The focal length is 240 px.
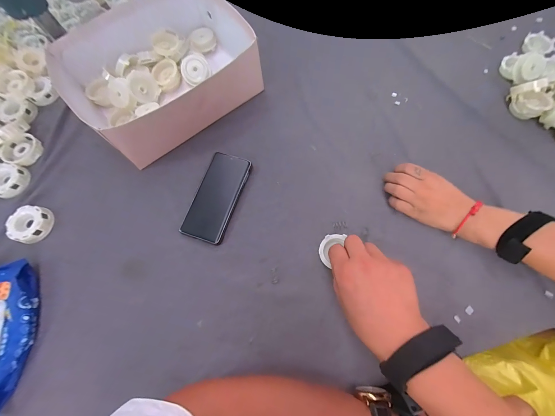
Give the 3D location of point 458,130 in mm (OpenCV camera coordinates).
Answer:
(338, -144, 446)

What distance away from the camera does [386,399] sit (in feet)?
0.925

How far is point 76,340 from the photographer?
34.8 centimetres

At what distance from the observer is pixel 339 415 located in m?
0.275

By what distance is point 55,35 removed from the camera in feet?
1.373

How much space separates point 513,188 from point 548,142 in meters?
0.134

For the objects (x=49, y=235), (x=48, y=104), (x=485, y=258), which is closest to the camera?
(x=485, y=258)

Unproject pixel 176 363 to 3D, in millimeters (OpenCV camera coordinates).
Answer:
(-141, 218, 336)

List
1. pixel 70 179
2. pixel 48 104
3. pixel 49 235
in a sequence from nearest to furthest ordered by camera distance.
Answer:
1. pixel 49 235
2. pixel 70 179
3. pixel 48 104

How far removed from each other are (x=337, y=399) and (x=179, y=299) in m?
0.254

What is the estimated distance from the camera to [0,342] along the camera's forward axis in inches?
13.27

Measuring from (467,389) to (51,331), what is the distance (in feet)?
1.712

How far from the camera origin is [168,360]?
0.339 m

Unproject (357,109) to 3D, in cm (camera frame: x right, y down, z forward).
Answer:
(15.9, -19.4, 47.3)

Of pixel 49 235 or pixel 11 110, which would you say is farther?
pixel 11 110

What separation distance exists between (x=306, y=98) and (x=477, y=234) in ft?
1.209

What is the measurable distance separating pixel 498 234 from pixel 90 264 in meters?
0.596

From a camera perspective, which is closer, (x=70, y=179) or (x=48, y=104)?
(x=70, y=179)

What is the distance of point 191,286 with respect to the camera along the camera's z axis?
37.6 cm

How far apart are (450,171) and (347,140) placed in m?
0.187

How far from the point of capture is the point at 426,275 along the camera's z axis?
1.172ft

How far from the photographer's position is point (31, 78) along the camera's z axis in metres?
0.502
